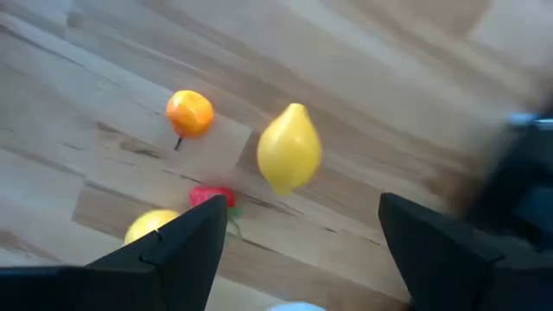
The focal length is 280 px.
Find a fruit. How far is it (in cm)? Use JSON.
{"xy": [191, 115], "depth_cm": 18.5}
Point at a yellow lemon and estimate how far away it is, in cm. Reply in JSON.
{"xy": [289, 146], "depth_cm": 18.2}
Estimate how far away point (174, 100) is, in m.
0.185
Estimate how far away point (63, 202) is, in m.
0.223
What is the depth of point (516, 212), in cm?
20.1
